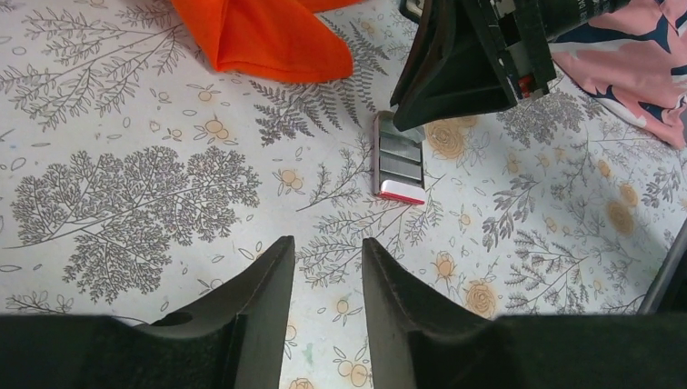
- please estimate depth for the surface at <511, 114>
Report lengths in centimeters. Digits only.
= 39.8
- Depth estimate for the surface at <36, 39>, please. Report lengths in centimeters. Digits only.
= 23.3
- What distance is the surface at <281, 295> from the camera at (centimeters)? Digits only.
= 11.7
- depth of the surface at <605, 298>
Report lengths in centimeters. Digits only.
= 35.5
- what is distance of the surface at <626, 102> to the camera
Report lengths in centimeters. Digits only.
= 48.3
- How far off is the surface at <9, 94> from the surface at <626, 102> (centimeters)? Digits only.
= 60.3
- What's the z-distance of the surface at <76, 253> from the camera (centimeters)? Digits only.
= 20.1
